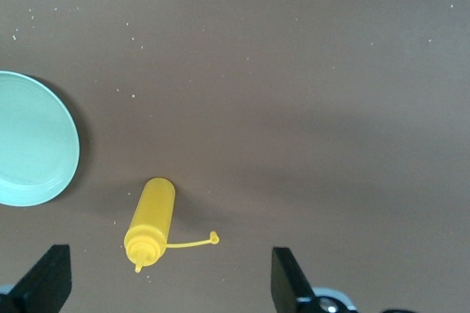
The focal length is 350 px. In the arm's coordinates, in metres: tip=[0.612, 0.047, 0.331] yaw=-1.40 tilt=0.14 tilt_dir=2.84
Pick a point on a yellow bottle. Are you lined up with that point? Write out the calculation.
Yellow bottle: pixel (145, 243)
Where the gripper would land: (202, 114)
Gap right in the image: about -0.056 m
Gap up in the image: about -0.111 m
Image right, in the arm's axes = (cos(yaw), sin(yaw)) = (cos(-1.40), sin(-1.40)) = (0.170, -0.985)
Image up, in the arm's axes = (-sin(yaw), cos(yaw)) = (0.985, 0.170)
Move = gap right * image right + gap up * image up = -0.056 * (0.170, -0.985) + (-0.111) * (0.985, 0.170) = (-0.119, 0.036) m
Target = tip + move = (0.612, 0.047) + (-0.119, 0.036) = (0.493, 0.083) m
Distance to move = sqrt((-0.119)^2 + 0.036^2) = 0.124 m
Lined up (within 0.02 m)? 0.124 >= 0.02, so no
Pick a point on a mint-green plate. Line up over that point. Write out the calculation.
Mint-green plate: pixel (9, 131)
Where the gripper would land: (202, 114)
Gap right in the image: about -0.281 m
Gap up in the image: about -0.024 m
Image right, in the arm's axes = (cos(yaw), sin(yaw)) = (cos(-1.40), sin(-1.40)) = (0.170, -0.985)
Image up, in the arm's axes = (-sin(yaw), cos(yaw)) = (0.985, 0.170)
Move = gap right * image right + gap up * image up = -0.281 * (0.170, -0.985) + (-0.024) * (0.985, 0.170) = (-0.071, 0.273) m
Target = tip + move = (0.612, 0.047) + (-0.071, 0.273) = (0.541, 0.320) m
Distance to move = sqrt((-0.071)^2 + 0.273^2) = 0.282 m
Already lined up (within 0.02 m)? 0.282 >= 0.02, so no
